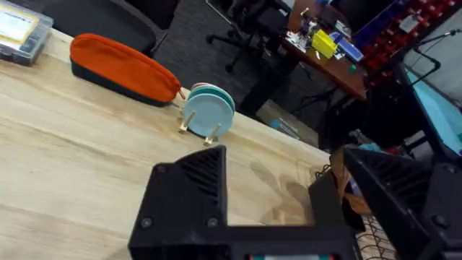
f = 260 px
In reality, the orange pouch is 106 mm wide.
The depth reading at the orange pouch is 563 mm.
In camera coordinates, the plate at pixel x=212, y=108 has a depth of 594 mm.
